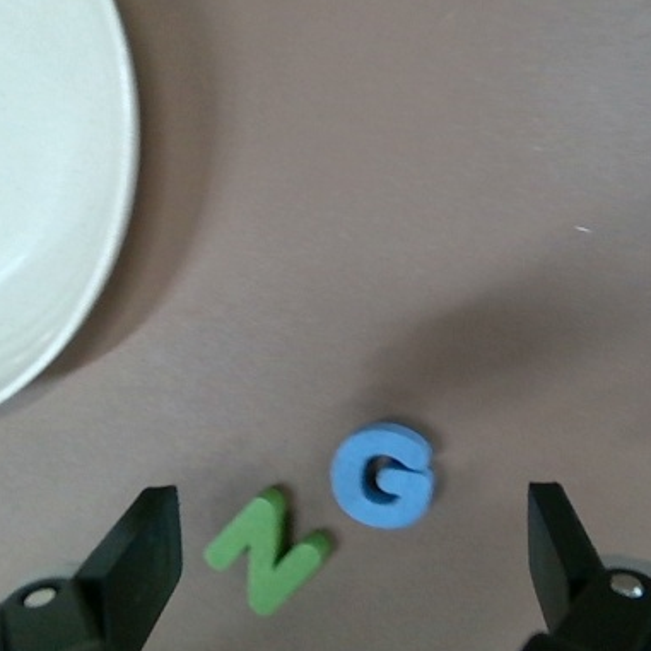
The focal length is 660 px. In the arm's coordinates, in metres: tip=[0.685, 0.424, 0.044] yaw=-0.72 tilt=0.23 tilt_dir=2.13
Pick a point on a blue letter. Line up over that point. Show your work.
Blue letter: at (381, 474)
Where the gripper would land: (386, 451)
Gap right in the picture ≈ -0.002 m
Gap up in the picture ≈ -0.007 m
Picture right, in the arm's axes = (cos(yaw), sin(yaw)) = (cos(-0.72), sin(-0.72)) = (0.752, -0.659)
Picture up, in the arm's axes = (-sin(yaw), cos(yaw)) = (0.659, 0.752)
Move = gap right × picture right + gap up × picture up = -0.002 × (0.752, -0.659) + (-0.007) × (0.659, 0.752) = (-0.006, -0.004) m
New position = tip + move = (0.685, 0.424) + (-0.006, -0.004) = (0.679, 0.420) m
Length of the move = √((-0.006)² + (-0.004)²) = 0.007 m
Lined up before moving (within 0.02 m)? 0.007 < 0.02, so yes
